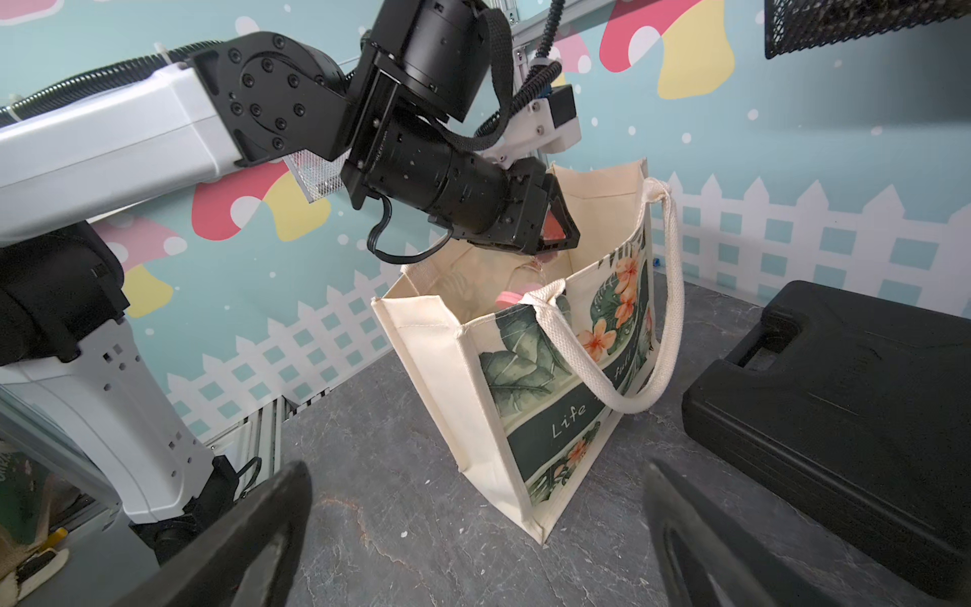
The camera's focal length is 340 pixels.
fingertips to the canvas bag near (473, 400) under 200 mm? yes
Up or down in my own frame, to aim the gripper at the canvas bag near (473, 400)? down
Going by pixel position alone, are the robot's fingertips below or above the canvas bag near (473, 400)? below
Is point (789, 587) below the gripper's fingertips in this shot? yes
